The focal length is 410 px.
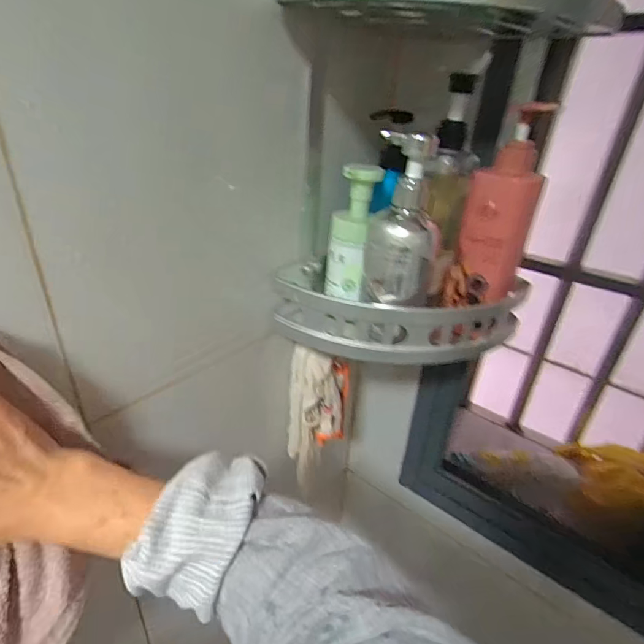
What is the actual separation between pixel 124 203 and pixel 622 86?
691mm

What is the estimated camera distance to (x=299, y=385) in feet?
1.76

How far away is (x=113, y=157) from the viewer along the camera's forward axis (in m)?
0.47

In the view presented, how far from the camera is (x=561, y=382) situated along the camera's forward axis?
79.0cm

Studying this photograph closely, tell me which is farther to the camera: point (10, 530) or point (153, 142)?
point (153, 142)

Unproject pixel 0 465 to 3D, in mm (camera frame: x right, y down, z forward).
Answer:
(-196, 88, 249)

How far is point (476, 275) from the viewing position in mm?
434

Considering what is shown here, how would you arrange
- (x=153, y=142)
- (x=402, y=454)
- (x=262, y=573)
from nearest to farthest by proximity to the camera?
(x=262, y=573), (x=153, y=142), (x=402, y=454)

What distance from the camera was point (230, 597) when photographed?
0.819ft

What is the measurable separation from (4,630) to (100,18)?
1.847ft

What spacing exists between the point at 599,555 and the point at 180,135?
0.77m

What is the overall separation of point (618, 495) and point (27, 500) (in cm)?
79.8

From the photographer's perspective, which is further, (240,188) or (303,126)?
(240,188)

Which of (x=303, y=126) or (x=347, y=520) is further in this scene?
(x=347, y=520)

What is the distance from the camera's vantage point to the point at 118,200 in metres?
0.48

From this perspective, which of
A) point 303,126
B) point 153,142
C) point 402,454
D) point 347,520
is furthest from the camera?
point 347,520

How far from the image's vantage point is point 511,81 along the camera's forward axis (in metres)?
0.41

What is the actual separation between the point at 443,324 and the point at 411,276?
57 mm

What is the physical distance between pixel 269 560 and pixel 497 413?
0.78 metres

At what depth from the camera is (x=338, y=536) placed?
0.877 ft

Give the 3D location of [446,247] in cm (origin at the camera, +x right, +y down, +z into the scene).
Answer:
(13.8, -8.3, 45.5)

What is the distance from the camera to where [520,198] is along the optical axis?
38.5 cm

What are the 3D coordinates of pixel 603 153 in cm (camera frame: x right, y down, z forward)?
(42.0, -25.1, 61.0)
